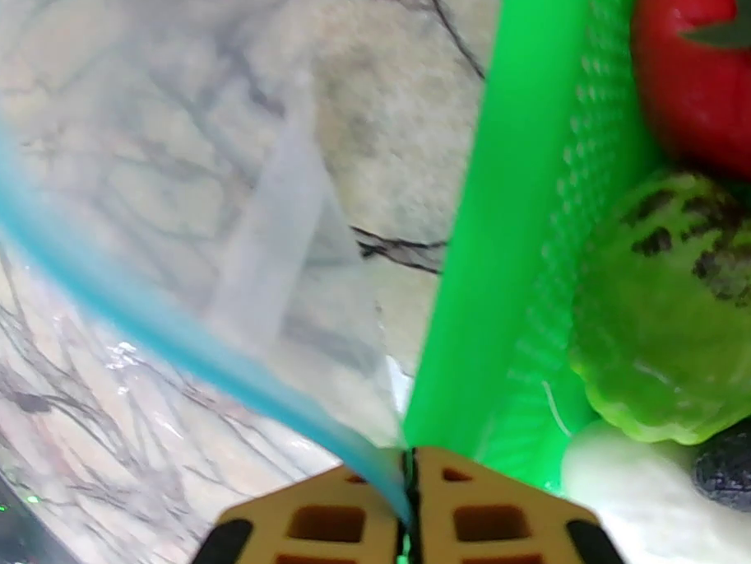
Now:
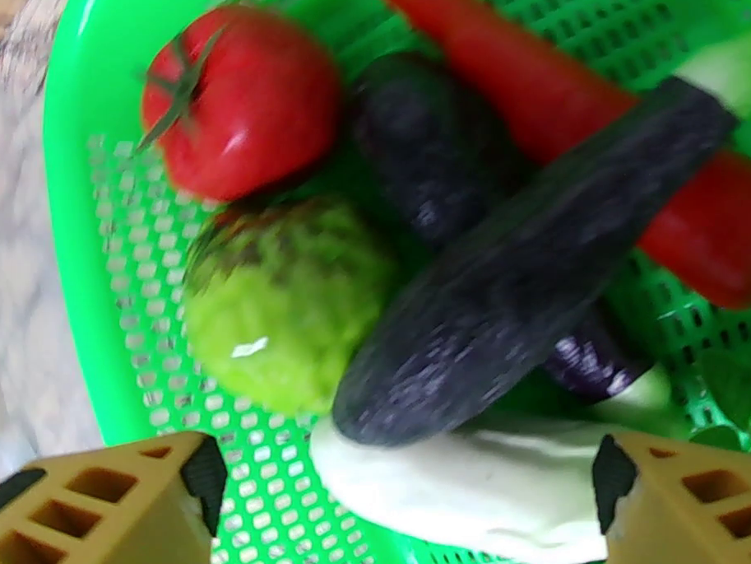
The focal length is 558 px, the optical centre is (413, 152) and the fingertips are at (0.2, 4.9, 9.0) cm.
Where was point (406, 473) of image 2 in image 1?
[700, 525]
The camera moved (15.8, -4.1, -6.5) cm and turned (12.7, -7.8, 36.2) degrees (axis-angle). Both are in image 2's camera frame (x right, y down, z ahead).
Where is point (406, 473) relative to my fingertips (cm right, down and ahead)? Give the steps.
Match in image 1: (700, 525)
Lens distortion: too large to triangulate
Depth by eye ≈ 14.5 cm
Right of the camera ≈ -0.2 cm
Down from the camera ≈ 9.6 cm
Offset = (right, down, depth) - fingertips = (-0.2, 9.6, 14.5) - (0.2, 4.9, 9.0) = (-0.4, 4.7, 5.5) cm
Between the fingers? no
